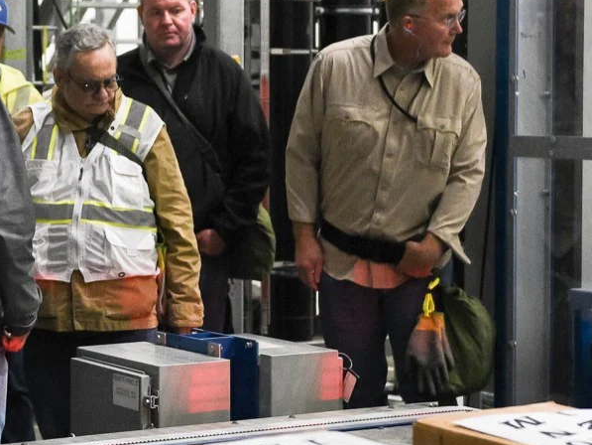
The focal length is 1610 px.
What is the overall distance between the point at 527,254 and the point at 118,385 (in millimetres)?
2213

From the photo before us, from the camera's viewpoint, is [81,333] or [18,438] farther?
[18,438]

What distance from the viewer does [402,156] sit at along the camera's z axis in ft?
16.3

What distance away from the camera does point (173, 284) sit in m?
4.67

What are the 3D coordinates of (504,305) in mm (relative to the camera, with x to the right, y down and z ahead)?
(608, 244, 4801)

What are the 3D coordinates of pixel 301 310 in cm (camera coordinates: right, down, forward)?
(3, 41, 751)

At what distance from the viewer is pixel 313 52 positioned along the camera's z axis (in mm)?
7292

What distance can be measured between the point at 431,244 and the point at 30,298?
1593 mm

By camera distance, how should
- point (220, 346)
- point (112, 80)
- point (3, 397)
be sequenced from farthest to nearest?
point (112, 80)
point (3, 397)
point (220, 346)

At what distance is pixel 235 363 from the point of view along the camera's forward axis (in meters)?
2.88

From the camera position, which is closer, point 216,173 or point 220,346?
point 220,346

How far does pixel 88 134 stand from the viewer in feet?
15.0

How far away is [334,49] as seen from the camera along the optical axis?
203 inches

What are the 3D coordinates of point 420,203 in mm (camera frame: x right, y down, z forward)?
(376, -58, 4943)

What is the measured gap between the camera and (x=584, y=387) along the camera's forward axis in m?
4.71

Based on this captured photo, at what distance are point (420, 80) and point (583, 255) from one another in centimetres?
72

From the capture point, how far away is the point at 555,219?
476 centimetres

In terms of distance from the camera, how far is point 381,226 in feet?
16.3

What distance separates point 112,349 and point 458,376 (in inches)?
79.3

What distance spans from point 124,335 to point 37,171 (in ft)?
1.74

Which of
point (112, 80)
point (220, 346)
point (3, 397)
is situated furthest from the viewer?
point (112, 80)

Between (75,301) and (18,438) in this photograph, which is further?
(18,438)

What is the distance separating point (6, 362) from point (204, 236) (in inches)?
58.2
